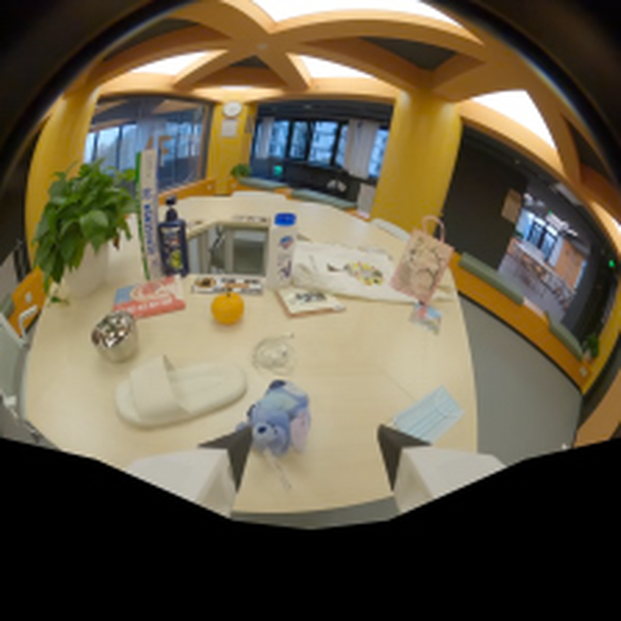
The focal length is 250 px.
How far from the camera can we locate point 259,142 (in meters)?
4.61

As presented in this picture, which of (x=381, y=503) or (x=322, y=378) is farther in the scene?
(x=381, y=503)

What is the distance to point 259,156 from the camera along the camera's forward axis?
479.5 centimetres

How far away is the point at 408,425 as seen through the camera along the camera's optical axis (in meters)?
0.38

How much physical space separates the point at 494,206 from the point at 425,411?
14.504 ft

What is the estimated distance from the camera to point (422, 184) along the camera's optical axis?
2.25 meters

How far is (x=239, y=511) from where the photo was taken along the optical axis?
22.9cm

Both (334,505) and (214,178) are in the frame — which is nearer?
(334,505)

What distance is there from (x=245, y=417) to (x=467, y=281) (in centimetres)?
272.2

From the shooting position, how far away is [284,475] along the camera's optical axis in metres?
0.26

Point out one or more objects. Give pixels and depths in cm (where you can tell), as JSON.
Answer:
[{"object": "light blue card", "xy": [428, 414], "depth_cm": 39.9}, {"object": "potted plant", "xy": [81, 214]}, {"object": "dark bottle", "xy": [173, 239], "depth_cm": 54.9}, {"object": "paper bag", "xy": [422, 261], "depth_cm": 70.3}, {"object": "white slipper", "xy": [178, 392], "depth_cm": 34.1}, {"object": "cream table", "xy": [361, 364], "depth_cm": 48.6}]

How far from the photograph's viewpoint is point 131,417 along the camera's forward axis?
0.28 metres

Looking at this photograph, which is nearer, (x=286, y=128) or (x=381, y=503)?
(x=381, y=503)

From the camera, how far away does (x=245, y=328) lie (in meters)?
0.52

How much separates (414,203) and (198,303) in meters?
2.68

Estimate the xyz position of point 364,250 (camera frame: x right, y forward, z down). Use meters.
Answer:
(0.220, 0.951, -0.250)

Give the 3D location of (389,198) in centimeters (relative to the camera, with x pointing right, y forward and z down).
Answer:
(93.8, 255.2, -135.9)

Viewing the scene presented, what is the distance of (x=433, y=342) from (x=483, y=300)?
2.31 m
